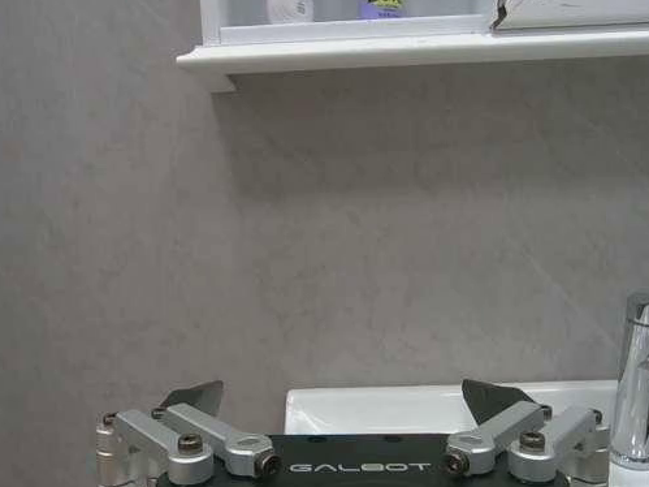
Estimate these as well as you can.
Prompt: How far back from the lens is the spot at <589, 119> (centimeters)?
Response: 59.6 cm

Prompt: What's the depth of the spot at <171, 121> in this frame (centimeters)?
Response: 60.9 cm

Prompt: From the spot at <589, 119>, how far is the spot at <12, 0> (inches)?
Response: 26.9 in

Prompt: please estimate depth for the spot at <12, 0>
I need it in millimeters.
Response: 601 mm

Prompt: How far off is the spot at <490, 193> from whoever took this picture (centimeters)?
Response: 60.8 cm

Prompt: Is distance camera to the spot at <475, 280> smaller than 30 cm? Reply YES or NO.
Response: NO

